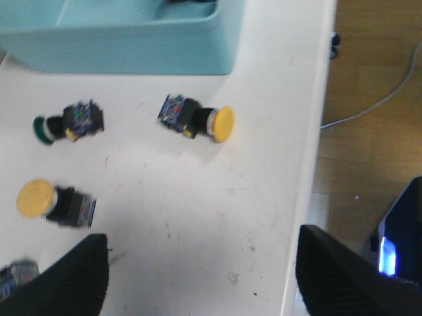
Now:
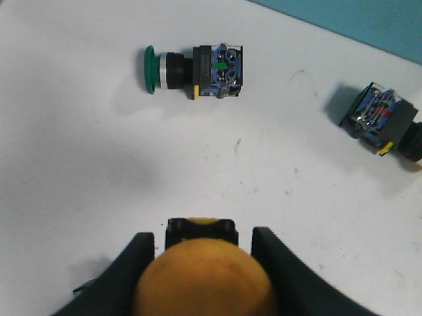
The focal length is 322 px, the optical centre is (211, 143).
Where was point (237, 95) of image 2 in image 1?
[103, 131]
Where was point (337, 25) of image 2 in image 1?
[151, 70]
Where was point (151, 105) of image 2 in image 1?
[52, 153]
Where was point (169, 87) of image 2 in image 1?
[55, 137]
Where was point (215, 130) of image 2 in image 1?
[92, 155]
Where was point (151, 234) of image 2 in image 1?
on the gripper
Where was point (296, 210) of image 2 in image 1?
[147, 191]
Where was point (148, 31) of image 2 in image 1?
[49, 110]
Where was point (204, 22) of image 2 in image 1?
[81, 94]
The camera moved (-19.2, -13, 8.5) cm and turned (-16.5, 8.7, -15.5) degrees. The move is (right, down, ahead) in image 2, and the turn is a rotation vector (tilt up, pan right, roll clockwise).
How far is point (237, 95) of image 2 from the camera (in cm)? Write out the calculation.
Same point in image 1: (103, 131)
Lens distortion: small
With the camera's turn undone = (103, 131) rotated by (16.5, -8.7, 15.5) degrees = (57, -10)
Shift in x = 57 - 237 = -180 px
Pixels from centre = 57 - 211 = -154 px
Depth = (focal length · move right - pixels from centre · move ahead) / shift = (322 · (-19.2) - (-154) · 8.5) / (-180) = (-6182.4 - (-1309)) / (-180) = -4873.4 / (-180) = 27.1 cm
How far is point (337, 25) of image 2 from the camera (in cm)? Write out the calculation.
Same point in image 1: (151, 70)
Lens distortion: small
With the camera's turn undone = (151, 70) rotated by (16.5, -8.7, 15.5) degrees = (127, -66)
Shift in x = 127 - 337 = -210 px
Pixels from centre = 127 - 211 = -84 px
Depth = (focal length · move right - pixels from centre · move ahead) / shift = (322 · (-19.2) - (-84) · 8.5) / (-210) = (-6182.4 - (-714)) / (-210) = -5468.4 / (-210) = 26.0 cm
